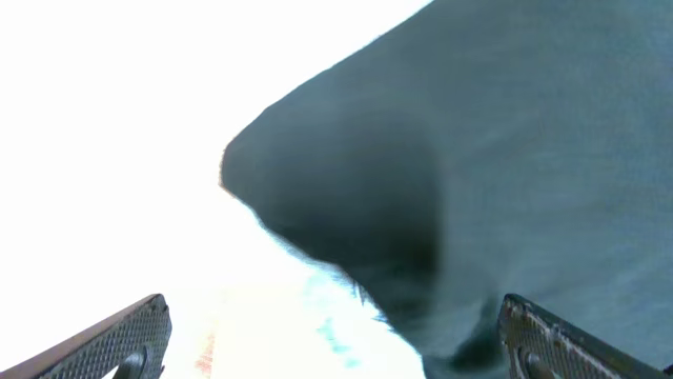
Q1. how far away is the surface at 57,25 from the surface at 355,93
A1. 5.5 inches

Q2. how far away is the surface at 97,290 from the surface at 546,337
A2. 7.4 inches

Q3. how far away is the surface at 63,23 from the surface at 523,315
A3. 8.4 inches

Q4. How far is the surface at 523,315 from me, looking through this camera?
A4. 3.3 inches

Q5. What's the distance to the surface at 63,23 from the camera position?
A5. 6.0 inches

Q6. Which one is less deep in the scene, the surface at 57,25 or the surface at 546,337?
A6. the surface at 546,337

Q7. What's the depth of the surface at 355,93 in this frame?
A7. 6.5 inches

